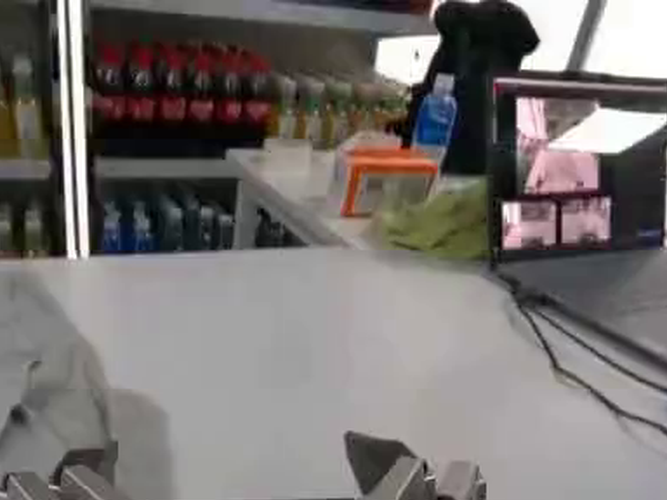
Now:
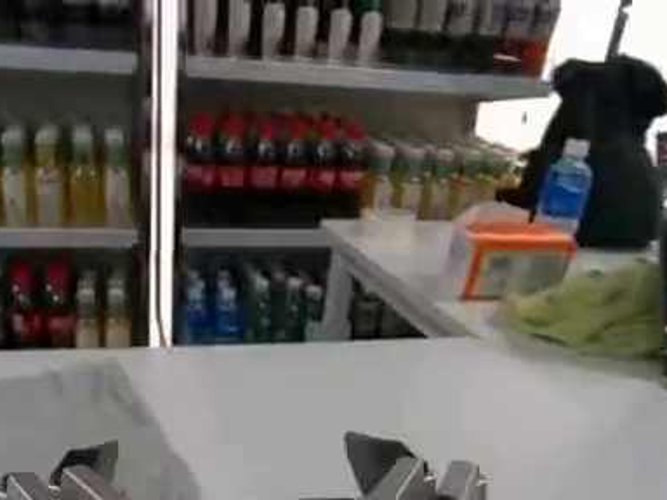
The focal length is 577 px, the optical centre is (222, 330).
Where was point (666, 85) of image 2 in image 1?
[530, 26]
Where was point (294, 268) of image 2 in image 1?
[205, 198]
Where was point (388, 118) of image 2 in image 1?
[290, 52]
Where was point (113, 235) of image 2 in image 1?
[27, 167]
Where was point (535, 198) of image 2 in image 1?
[412, 128]
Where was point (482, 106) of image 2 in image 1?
[380, 43]
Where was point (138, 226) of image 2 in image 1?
[51, 158]
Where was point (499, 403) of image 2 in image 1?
[355, 294]
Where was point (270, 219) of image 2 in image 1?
[180, 151]
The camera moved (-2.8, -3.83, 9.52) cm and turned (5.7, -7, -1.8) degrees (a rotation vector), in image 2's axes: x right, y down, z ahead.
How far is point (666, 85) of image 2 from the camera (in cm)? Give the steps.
In image 1: (530, 26)
Lens distortion: small
Corrected for the turn = (530, 26) rotated by (-5.7, 7, 1.8) degrees = (619, 87)
Parallax in x = 619 - 666 = -47 px
Pixels from centre = 619 - 222 = 397 px
Depth = (focal length * move right - pixels from centre * move ahead) / parallax = (577 * (-2.8) - 397 * 9.52) / (-47) = (-1615.6 - 3779.44) / (-47) = -5395.04 / (-47) = 114.8 cm
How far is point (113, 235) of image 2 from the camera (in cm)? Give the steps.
In image 1: (27, 167)
Lens distortion: small
Corrected for the turn = (27, 167) rotated by (-5.7, 7, 1.8) degrees = (110, 227)
Parallax in y = 227 - 235 = -8 px, too small to triangulate
Depth by eye ~ 125.6 cm
